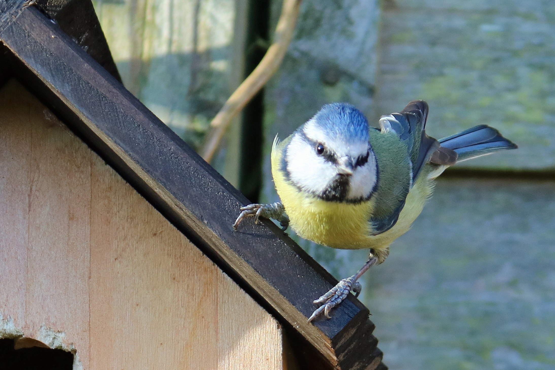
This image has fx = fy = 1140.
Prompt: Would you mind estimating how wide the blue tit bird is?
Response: 5.6 cm

